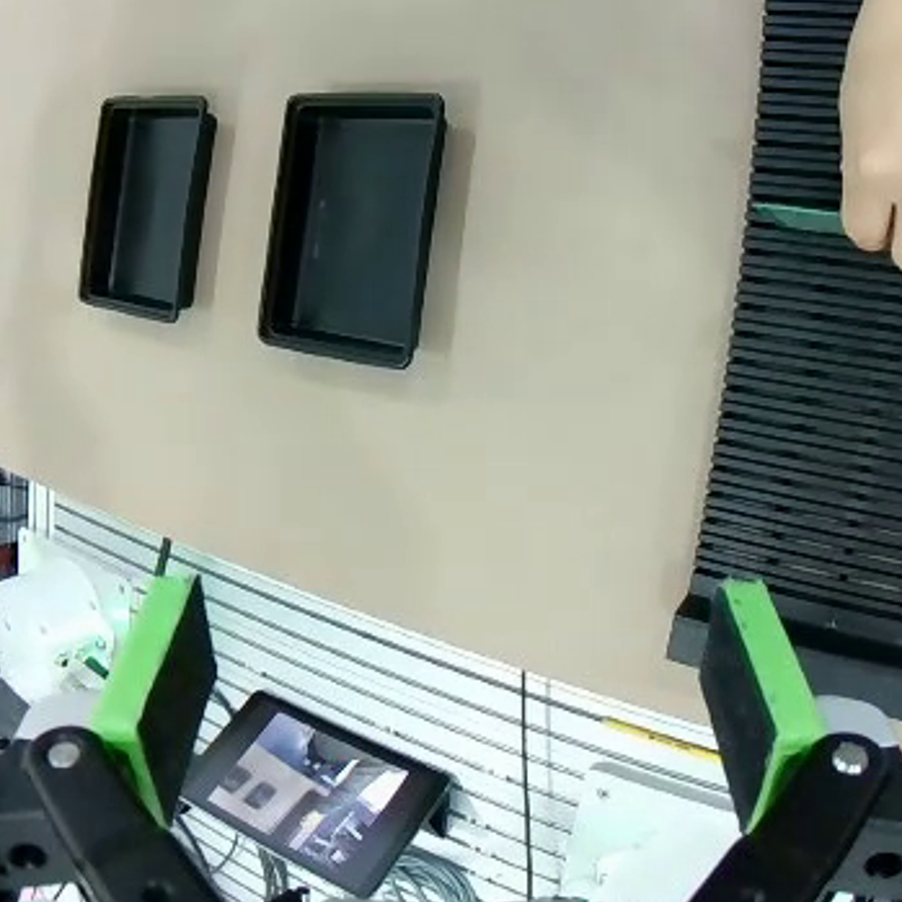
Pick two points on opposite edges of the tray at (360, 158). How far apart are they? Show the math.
Physical size ~ 19.1 cm
Opposite edges: (335, 358), (369, 94)
Apparent size = sqrt((369 - 335)**2 + (358 - 94)**2) = 266 px
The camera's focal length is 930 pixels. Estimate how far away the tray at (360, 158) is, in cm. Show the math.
Depth = focal length * physical size / apparent size = 930 * 19.1 / 266 = 66.8 cm
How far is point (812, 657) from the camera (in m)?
0.47
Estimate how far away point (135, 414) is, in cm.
81.7
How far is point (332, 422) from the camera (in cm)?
69.7
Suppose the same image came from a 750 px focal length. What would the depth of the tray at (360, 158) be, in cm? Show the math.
Depth = focal length * physical size / apparent size = 750 * 19.1 / 266 = 53.9 cm
